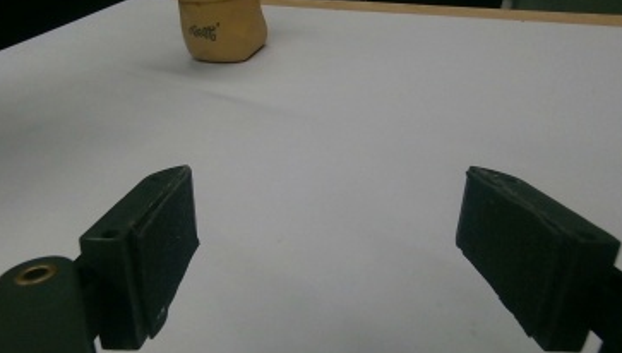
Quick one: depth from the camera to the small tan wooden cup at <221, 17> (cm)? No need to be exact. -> 33 cm
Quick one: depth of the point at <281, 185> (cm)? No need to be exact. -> 22 cm
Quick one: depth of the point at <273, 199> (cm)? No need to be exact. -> 21 cm
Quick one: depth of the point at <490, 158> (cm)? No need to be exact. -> 21 cm
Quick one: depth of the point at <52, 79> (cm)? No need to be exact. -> 38 cm
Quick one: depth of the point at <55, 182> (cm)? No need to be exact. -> 24 cm
